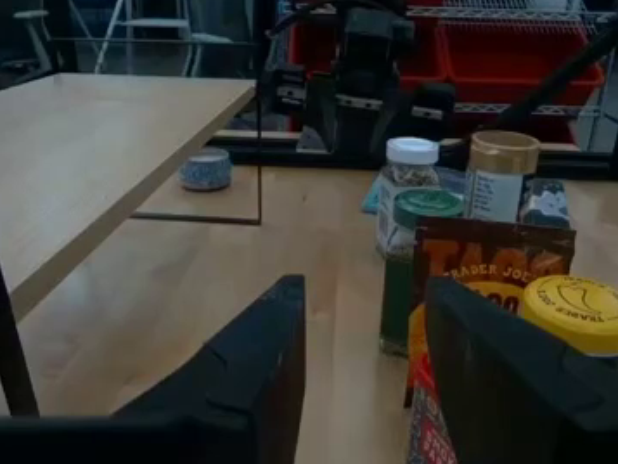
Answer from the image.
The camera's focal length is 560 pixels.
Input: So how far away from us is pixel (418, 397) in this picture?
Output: 9.8 inches
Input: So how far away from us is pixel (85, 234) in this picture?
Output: 8.5 inches
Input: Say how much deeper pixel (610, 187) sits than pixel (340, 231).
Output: 5.7 inches
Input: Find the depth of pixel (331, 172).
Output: 29.2 inches
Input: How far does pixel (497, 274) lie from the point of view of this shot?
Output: 11.2 inches
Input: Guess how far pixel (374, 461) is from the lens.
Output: 12.0 inches
